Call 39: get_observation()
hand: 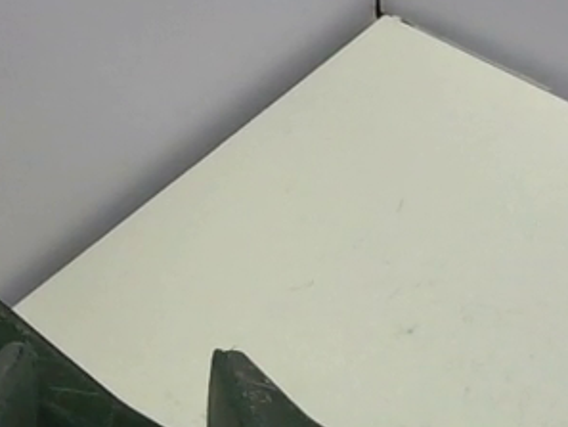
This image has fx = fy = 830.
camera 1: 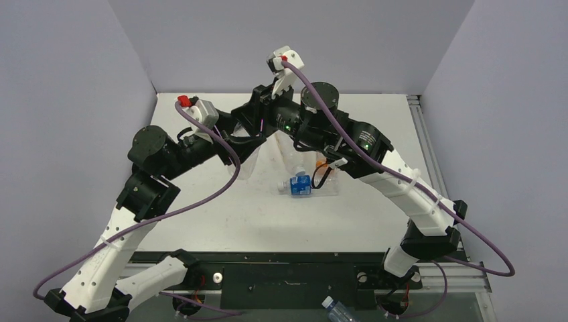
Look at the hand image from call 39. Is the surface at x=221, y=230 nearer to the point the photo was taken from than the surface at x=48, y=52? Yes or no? No
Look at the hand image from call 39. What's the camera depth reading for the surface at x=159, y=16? 0.740 metres
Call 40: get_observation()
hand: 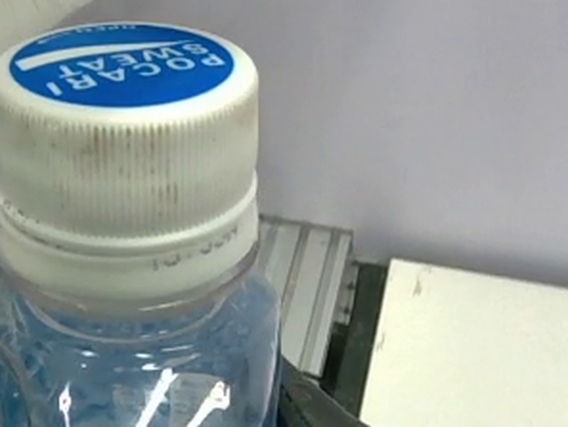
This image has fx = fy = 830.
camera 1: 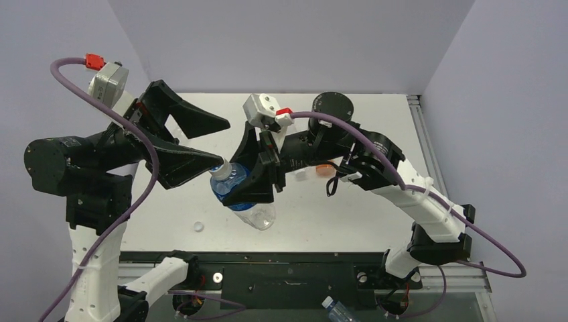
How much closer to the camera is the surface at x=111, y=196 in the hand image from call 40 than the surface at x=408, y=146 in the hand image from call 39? 0.757 metres
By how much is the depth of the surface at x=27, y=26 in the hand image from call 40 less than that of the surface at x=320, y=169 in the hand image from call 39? 0.525 metres
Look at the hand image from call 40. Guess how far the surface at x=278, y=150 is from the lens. 0.757 metres
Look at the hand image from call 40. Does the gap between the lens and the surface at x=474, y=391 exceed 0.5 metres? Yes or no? Yes
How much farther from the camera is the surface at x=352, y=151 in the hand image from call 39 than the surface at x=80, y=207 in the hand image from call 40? 0.762 metres
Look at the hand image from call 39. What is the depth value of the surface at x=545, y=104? 0.849 metres
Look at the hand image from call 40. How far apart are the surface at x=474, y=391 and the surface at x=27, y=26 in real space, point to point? 0.526 metres
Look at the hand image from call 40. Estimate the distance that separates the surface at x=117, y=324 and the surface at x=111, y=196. 0.017 metres
